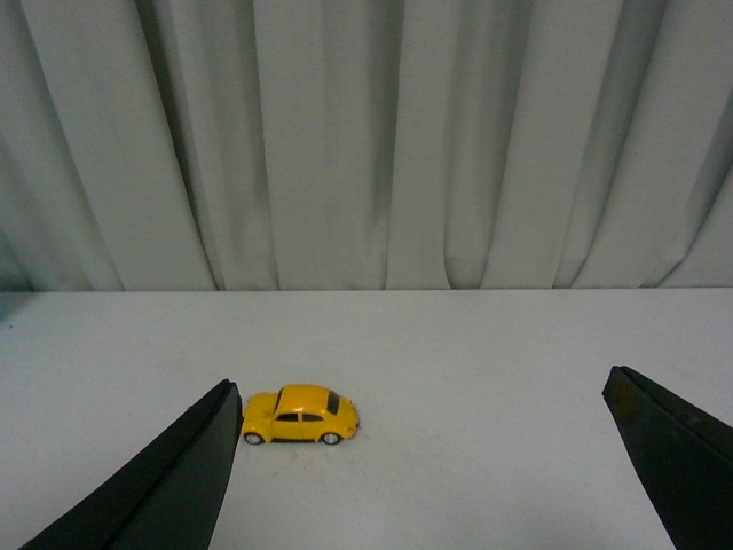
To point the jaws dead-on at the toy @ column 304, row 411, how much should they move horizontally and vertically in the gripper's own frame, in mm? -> 59 to the left and 207 down
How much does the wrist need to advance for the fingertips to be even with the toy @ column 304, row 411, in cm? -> 19.0
